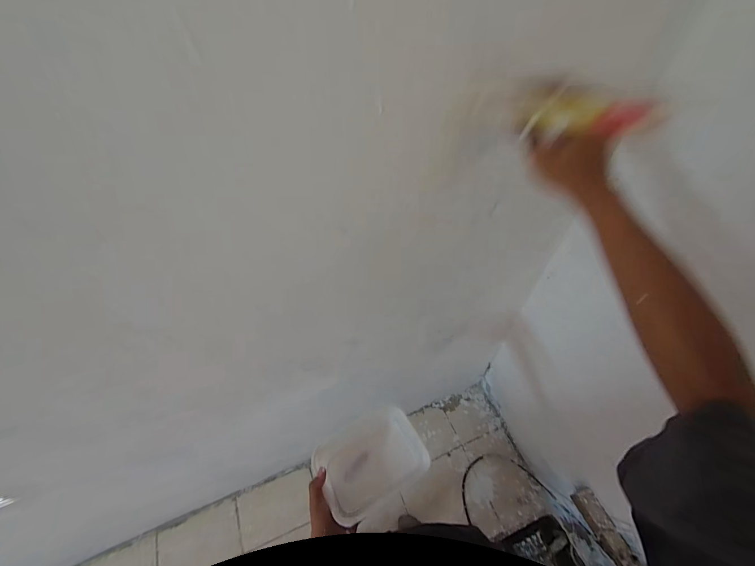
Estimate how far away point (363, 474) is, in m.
0.531
